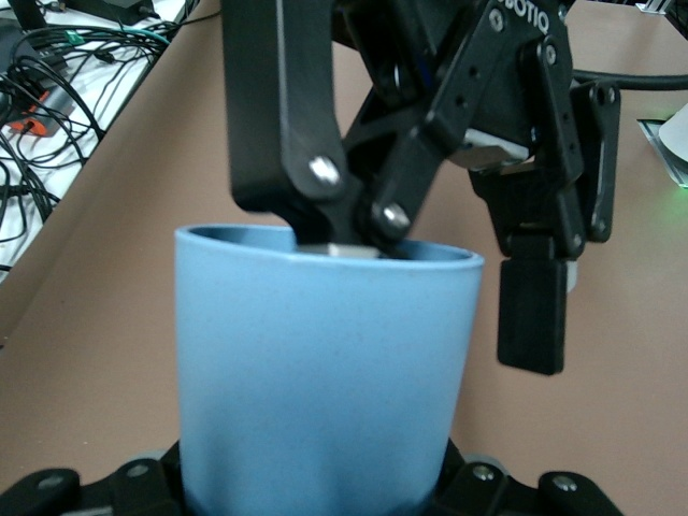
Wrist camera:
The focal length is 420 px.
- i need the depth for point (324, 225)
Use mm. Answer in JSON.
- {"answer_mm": 102}
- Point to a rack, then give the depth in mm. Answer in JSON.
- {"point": null, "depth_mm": null}
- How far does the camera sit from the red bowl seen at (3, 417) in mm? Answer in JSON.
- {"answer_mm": null}
